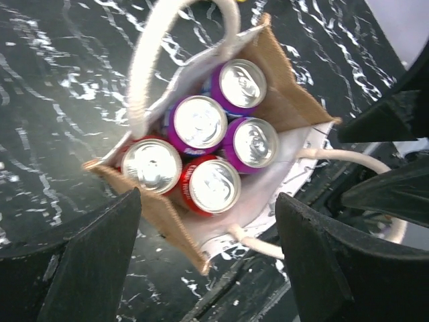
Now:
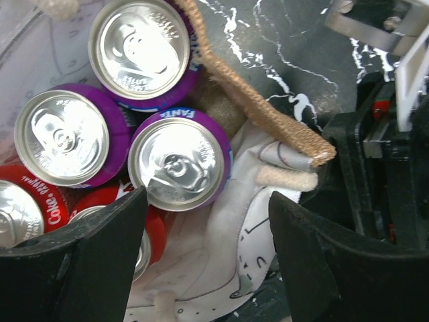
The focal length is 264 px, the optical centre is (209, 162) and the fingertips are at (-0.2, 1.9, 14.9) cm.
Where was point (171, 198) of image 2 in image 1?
[252, 160]
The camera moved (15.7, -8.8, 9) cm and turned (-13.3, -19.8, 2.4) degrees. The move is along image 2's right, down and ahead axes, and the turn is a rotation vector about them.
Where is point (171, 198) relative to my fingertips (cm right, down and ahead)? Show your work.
Match in image 1: (252, 160)
Lens distortion: small
Corrected for the turn = (252, 160) rotated by (13.3, 19.8, -2.4) degrees = (358, 88)
Disparity in x = 358 − 171 = 187 px
Pixels from centre = 358 − 209 = 149 px
Depth = (focal length × move right − pixels from centre × move ahead) ÷ disparity = (264 × 15.7 − 149 × 9) ÷ 187 = (4144.8 − 1341) ÷ 187 = 2803.8 ÷ 187 = 15.0 cm
Right of the camera = (x − centre x) × depth ÷ focal length = (171 − 209) × 15.0 ÷ 264 = -2.2 cm
Down from the camera = (y − centre y) × depth ÷ focal length = (198 − 162) × 15.0 ÷ 264 = 2.0 cm
From the fingertips = (right, down, depth) − fingertips = (-2.2, 2.0, 15.0) − (-0.2, 1.9, 14.9) = (-2.0, 0.1, 0.1) cm
Between the fingers? yes
